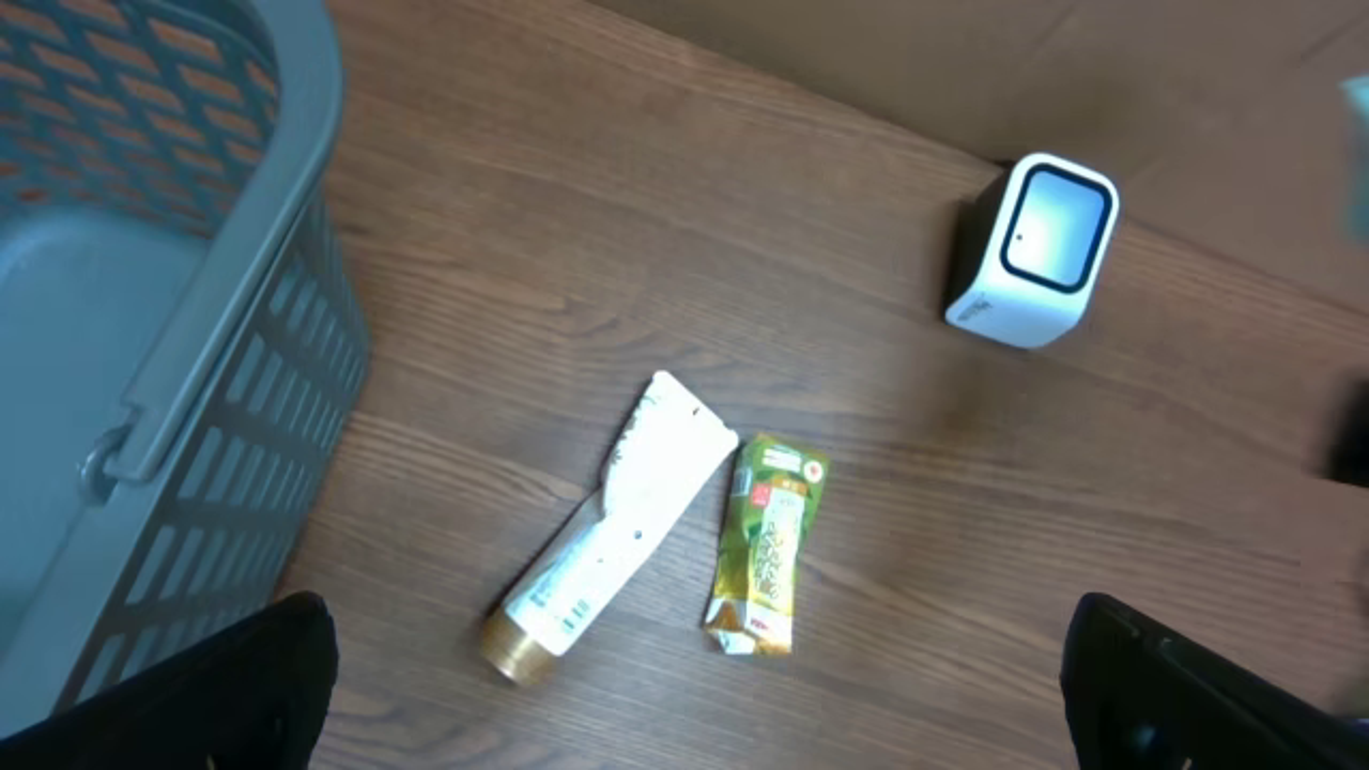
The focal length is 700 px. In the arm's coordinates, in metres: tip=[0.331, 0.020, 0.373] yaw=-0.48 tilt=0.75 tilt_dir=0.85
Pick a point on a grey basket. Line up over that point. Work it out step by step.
Grey basket: pixel (182, 328)
Where the gripper would land: (563, 589)
Offset right in the image ≈ -0.121 m
Offset up in the image ≈ 0.074 m
Image right, in the arm's axes = (cos(yaw), sin(yaw)) = (cos(-0.48), sin(-0.48)) = (0.887, -0.462)
Image up, in the arm's axes = (-sin(yaw), cos(yaw)) = (0.462, 0.887)
Move = offset right × image right + offset up × image up = -0.121 × (0.887, -0.462) + 0.074 × (0.462, 0.887) = (-0.073, 0.122) m
Goal = tip + move = (0.331, 0.020) + (-0.073, 0.122) = (0.258, 0.142) m
Length of the move = √((-0.073)² + 0.122²) = 0.142 m
Lined up to begin with (within 0.02 m)? 0.142 ≥ 0.02, so no
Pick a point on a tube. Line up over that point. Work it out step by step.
Tube: pixel (677, 441)
Where the gripper would land: (563, 589)
Offset right in the image ≈ 0.071 m
Offset up in the image ≈ 0.095 m
Image right, in the arm's axes = (cos(yaw), sin(yaw)) = (cos(-0.48), sin(-0.48)) = (0.887, -0.462)
Image up, in the arm's axes = (-sin(yaw), cos(yaw)) = (0.462, 0.887)
Move = offset right × image right + offset up × image up = 0.071 × (0.887, -0.462) + 0.095 × (0.462, 0.887) = (0.107, 0.051) m
Goal = tip + move = (0.331, 0.020) + (0.107, 0.051) = (0.438, 0.071) m
Length of the move = √(0.107² + 0.051²) = 0.119 m
Lined up to begin with (within 0.02 m)? 0.119 ≥ 0.02, so no
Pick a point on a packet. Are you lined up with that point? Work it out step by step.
Packet: pixel (781, 469)
Where the gripper would land: (563, 589)
Offset right in the image ≈ 0.137 m
Offset up in the image ≈ 0.076 m
Image right, in the arm's axes = (cos(yaw), sin(yaw)) = (cos(-0.48), sin(-0.48)) = (0.887, -0.462)
Image up, in the arm's axes = (-sin(yaw), cos(yaw)) = (0.462, 0.887)
Move = offset right × image right + offset up × image up = 0.137 × (0.887, -0.462) + 0.076 × (0.462, 0.887) = (0.157, 0.004) m
Goal = tip + move = (0.331, 0.020) + (0.157, 0.004) = (0.488, 0.024) m
Length of the move = √(0.157² + 0.004²) = 0.157 m
Lined up (within 0.02 m)? 0.157 ≥ 0.02, so no
